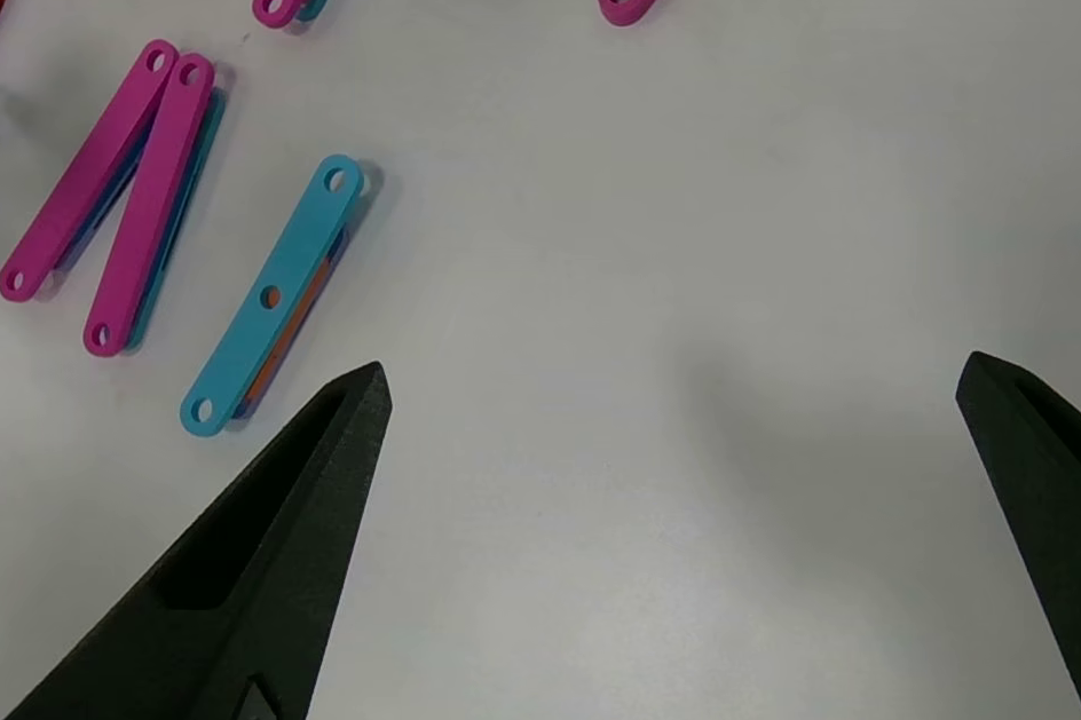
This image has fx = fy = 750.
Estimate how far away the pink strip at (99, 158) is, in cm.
31.9
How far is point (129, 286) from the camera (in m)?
0.30
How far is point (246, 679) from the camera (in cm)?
7.8
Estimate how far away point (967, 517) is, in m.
0.21
